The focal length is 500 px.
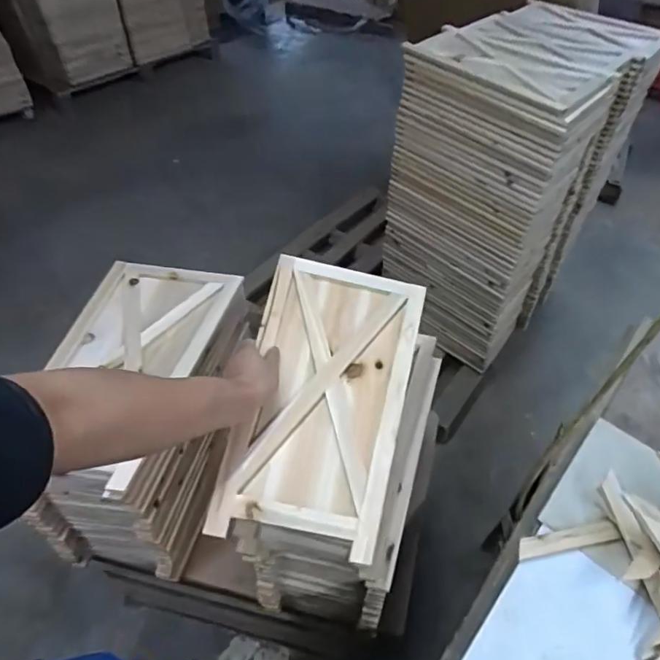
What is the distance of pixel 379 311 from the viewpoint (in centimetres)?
82.3

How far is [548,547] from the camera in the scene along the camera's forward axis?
71.7 cm

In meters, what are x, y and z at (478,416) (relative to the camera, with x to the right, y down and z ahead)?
(0.516, 0.295, 1.676)

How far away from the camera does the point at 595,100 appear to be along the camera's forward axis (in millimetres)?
1030

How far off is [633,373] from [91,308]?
41.48 inches

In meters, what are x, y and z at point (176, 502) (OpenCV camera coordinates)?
(-0.260, 0.298, 0.891)

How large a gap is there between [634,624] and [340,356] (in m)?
0.552

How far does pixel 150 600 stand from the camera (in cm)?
126.6

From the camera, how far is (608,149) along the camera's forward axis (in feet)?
4.426

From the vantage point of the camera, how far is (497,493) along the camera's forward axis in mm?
1447

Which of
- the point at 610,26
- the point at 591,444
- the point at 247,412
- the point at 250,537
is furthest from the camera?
the point at 610,26

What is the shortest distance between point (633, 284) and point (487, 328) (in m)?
0.835

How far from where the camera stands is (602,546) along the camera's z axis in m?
0.718

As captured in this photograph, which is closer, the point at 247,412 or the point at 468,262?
the point at 247,412

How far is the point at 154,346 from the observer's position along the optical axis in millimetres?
901

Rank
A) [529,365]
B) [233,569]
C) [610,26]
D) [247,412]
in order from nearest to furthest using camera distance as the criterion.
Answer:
1. [247,412]
2. [233,569]
3. [610,26]
4. [529,365]

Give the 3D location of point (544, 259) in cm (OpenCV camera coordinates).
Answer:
(66.3, -21.9, 147.4)

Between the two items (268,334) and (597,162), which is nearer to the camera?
(268,334)

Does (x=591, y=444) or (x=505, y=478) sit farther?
(x=505, y=478)

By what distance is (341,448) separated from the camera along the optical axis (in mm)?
685

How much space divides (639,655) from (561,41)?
4.398ft

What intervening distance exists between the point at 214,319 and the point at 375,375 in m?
0.351

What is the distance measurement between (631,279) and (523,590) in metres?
1.609
